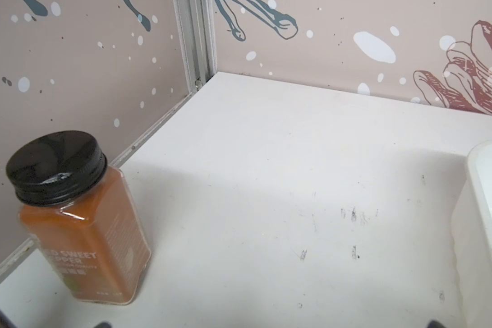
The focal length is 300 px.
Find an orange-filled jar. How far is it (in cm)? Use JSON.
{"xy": [77, 215], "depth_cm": 15.5}
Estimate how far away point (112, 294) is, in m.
0.196
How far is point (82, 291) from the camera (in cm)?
19.6
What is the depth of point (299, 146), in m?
0.338
